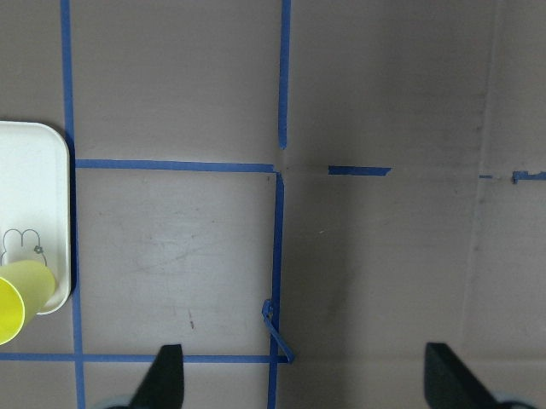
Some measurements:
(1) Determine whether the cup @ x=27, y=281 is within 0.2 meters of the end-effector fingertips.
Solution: no
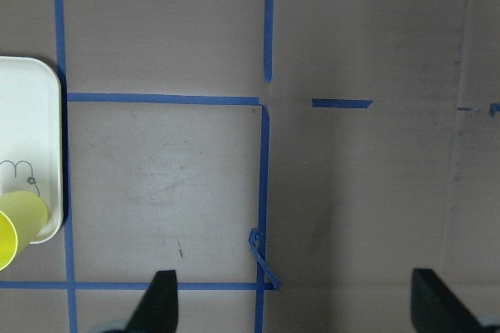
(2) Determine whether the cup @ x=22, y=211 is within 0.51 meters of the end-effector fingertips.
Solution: yes
